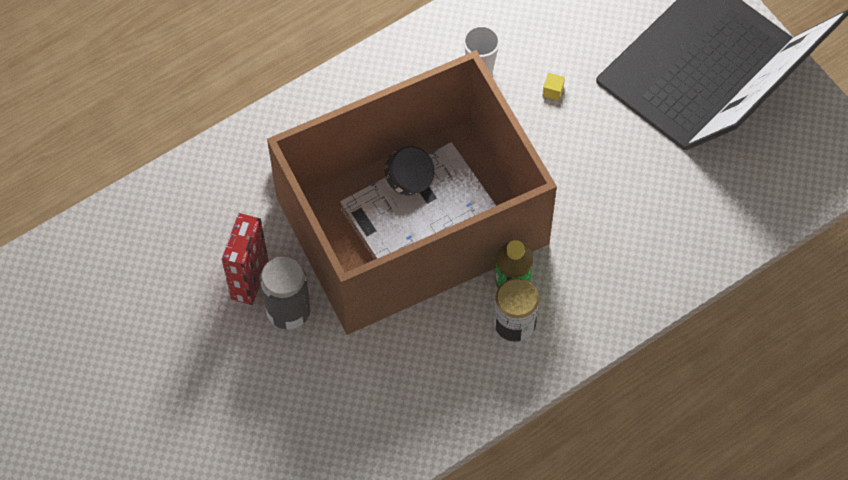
### How far from the camera would you say the cup is in centimetres?
Roughly 337 centimetres.

### How far from the camera would you say the box at (245, 258) is in centimetres?
Roughly 306 centimetres.

### How far from the camera would you say the can at (409, 170) is in centimetres?
Roughly 323 centimetres.

